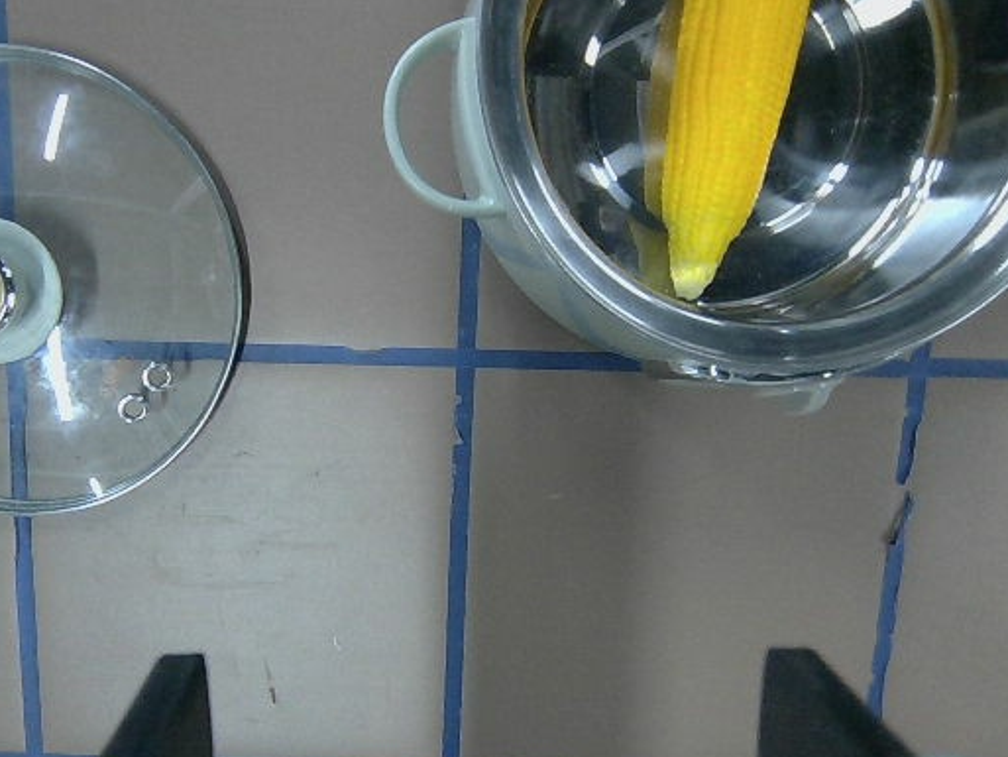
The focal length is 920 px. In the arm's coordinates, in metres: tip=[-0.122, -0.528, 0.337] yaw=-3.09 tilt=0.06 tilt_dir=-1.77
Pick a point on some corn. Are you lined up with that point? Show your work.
Corn: at (739, 42)
Going straight down, the gripper lands at: (444, 430)
Gap right in the image ≈ 0.117 m
Gap up in the image ≈ 0.167 m
Image right, in the arm's axes = (cos(yaw), sin(yaw)) = (cos(-3.09), sin(-3.09)) = (-0.999, -0.052)
Image up, in the arm's axes = (-sin(yaw), cos(yaw)) = (0.052, -0.999)
Move = gap right × image right + gap up × image up = 0.117 × (-0.999, -0.052) + 0.167 × (0.052, -0.999) = (-0.108, -0.173) m
Target = tip + move = (-0.122, -0.528) + (-0.108, -0.173) = (-0.230, -0.701) m
Distance to move = √((-0.108)² + (-0.173)²) = 0.204 m
Lined up (within 0.02 m)? 0.204 ≥ 0.02, so no
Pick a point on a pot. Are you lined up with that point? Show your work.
Pot: at (883, 234)
Going straight down, the gripper lands at: (444, 430)
Gap right in the image ≈ 0.198 m
Gap up in the image ≈ 0.094 m
Image right, in the arm's axes = (cos(yaw), sin(yaw)) = (cos(-3.09), sin(-3.09)) = (-0.999, -0.052)
Image up, in the arm's axes = (-sin(yaw), cos(yaw)) = (0.052, -0.999)
Move = gap right × image right + gap up × image up = 0.198 × (-0.999, -0.052) + 0.094 × (0.052, -0.999) = (-0.193, -0.104) m
Target = tip + move = (-0.122, -0.528) + (-0.193, -0.104) = (-0.315, -0.632) m
Distance to move = √((-0.193)² + (-0.104)²) = 0.219 m
Lined up (within 0.02 m)? 0.219 ≥ 0.02, so no
